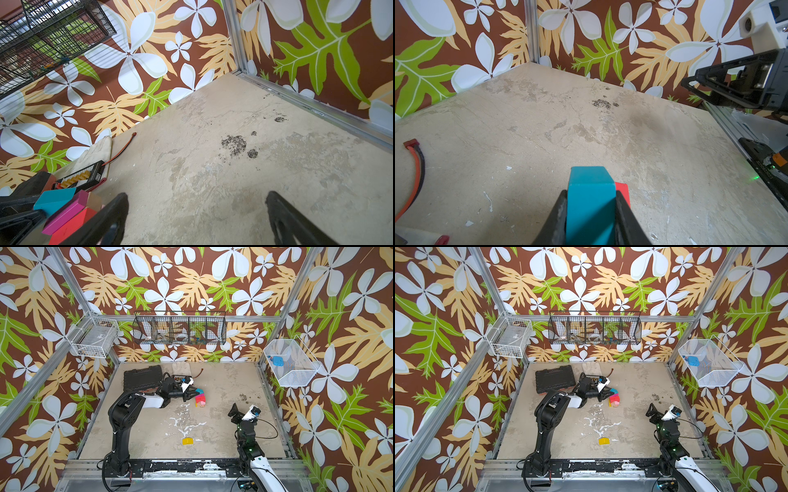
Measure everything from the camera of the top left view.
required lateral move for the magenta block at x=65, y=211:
Left
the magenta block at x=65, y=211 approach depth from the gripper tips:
0.074 m
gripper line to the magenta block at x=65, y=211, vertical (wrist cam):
Down: 0.129 m
